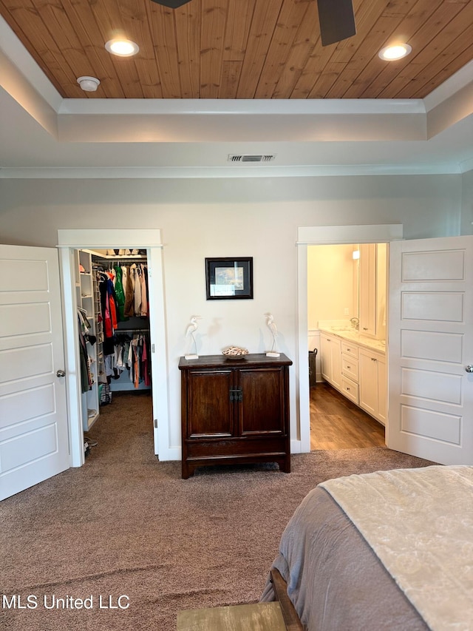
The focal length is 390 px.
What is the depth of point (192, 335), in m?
3.450
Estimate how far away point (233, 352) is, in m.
3.348
